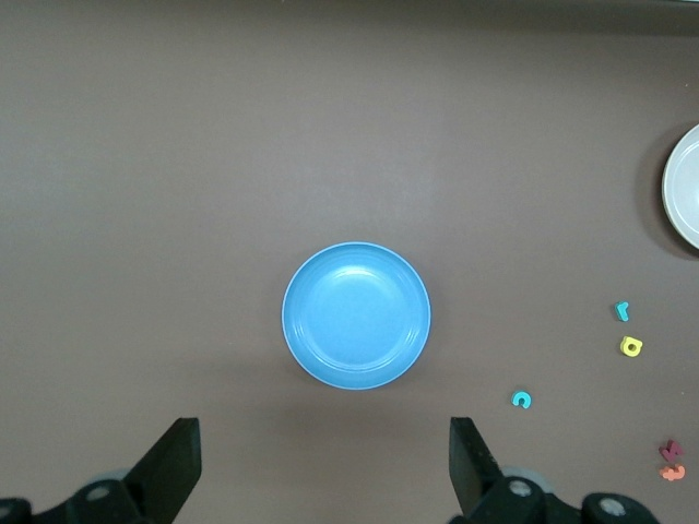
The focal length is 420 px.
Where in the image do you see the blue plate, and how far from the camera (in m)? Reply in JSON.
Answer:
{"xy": [357, 317], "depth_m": 0.583}

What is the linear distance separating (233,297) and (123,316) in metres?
0.155

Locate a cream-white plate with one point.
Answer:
[686,187]

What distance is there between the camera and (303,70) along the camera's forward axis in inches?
23.02

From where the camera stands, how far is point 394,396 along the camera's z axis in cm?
59.1

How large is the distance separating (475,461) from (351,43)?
59.4 centimetres

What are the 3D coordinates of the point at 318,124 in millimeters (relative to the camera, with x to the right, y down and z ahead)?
(-48, -197, 586)

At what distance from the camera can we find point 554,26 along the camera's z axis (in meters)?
0.587

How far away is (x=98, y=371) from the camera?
0.588m

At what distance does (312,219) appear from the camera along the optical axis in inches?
23.13

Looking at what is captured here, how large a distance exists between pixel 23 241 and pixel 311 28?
49.9cm

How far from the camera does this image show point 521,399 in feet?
1.929

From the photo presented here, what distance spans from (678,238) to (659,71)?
0.774 ft

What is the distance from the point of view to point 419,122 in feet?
1.925

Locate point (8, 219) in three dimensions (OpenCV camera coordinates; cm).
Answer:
(-48.0, -6.5, 58.4)

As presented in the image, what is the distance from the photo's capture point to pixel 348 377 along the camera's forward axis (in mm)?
574
